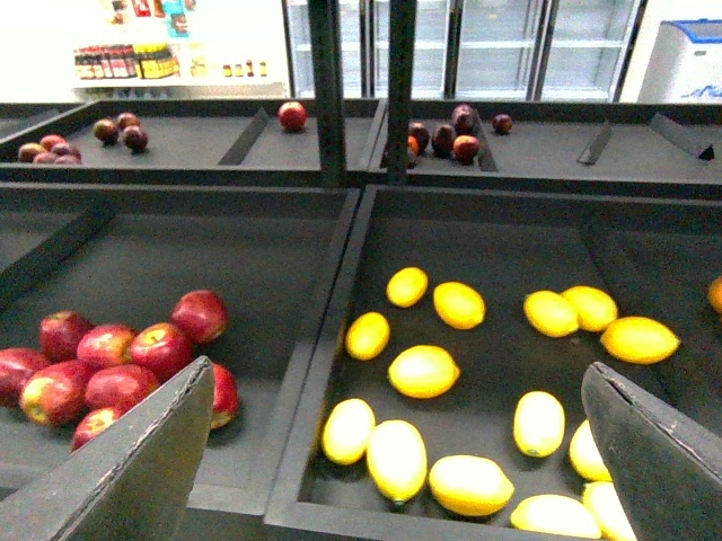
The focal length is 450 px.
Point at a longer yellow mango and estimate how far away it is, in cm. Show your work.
Location: (470, 486)
Edges: (429, 486), (513, 486)
Span in the image = 513 - 429 = 84 px
Physical span: about 8.5 cm
Distance = focal length * physical span / span in the image = 450 * 8.5 / 84 = 45.5 cm
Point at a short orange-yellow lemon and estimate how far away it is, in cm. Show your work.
Location: (459, 306)
Edges: (433, 306), (485, 306)
Span in the image = 485 - 433 = 52 px
Physical span: about 8.1 cm
Distance = focal length * physical span / span in the image = 450 * 8.1 / 52 = 70.1 cm
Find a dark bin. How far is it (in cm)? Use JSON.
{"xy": [340, 283], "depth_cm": 67.7}
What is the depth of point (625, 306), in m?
0.727
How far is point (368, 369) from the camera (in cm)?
64.0
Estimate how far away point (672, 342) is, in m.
0.601
